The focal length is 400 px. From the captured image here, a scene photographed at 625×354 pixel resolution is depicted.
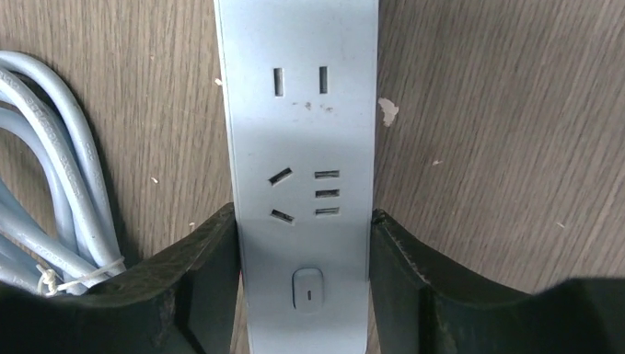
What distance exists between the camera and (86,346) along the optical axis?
46 millimetres

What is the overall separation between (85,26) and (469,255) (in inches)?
6.76

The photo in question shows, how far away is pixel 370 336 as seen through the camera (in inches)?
7.11

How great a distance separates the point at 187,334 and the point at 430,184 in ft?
0.357

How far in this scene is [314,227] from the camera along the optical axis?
12.8 centimetres

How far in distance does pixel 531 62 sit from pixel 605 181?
0.055 metres

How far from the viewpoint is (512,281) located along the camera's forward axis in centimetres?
16.5

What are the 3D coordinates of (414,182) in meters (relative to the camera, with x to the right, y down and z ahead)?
(0.039, 0.002, 0.153)

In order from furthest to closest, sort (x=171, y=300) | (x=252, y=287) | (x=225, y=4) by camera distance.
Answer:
(x=252, y=287)
(x=225, y=4)
(x=171, y=300)

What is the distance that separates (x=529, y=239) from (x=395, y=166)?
2.46 inches

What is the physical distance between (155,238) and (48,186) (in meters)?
0.049

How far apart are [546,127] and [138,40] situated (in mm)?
151

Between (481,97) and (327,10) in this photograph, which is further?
(481,97)

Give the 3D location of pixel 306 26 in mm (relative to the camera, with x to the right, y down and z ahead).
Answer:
(-2, -40, 104)

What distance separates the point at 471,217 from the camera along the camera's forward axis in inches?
6.17

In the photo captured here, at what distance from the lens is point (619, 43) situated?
0.429 feet

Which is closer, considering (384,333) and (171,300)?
(171,300)

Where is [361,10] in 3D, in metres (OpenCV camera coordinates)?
(0.013, -0.044, 0.105)

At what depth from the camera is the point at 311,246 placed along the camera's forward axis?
0.130 metres

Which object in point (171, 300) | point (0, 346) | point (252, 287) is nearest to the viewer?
point (0, 346)

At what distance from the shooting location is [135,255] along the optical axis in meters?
0.175

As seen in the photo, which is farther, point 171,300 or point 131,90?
point 131,90

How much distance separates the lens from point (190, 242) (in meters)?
0.107
